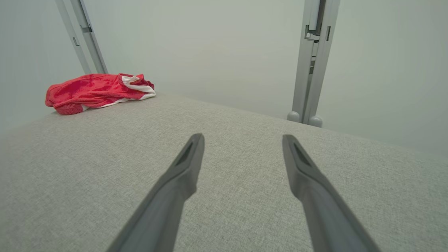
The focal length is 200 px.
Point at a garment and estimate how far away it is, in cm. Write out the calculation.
Location: (96, 92)
Opposite edges: (45, 101), (147, 80)
Apparent size = √((147 - 45)² + (101 - 80)²) = 104 px
Real size ≈ 22.5 cm
Depth = focal length · real size / apparent size = 200 · 22.5 / 104 = 43.3 cm
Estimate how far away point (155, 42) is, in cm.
78.2
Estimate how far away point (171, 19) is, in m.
0.70
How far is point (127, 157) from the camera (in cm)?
28.3
